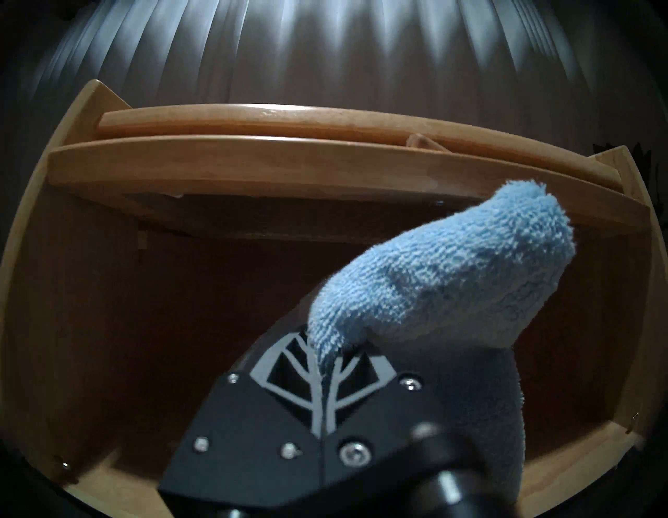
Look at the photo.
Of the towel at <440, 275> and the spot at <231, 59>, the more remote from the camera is the spot at <231, 59>.
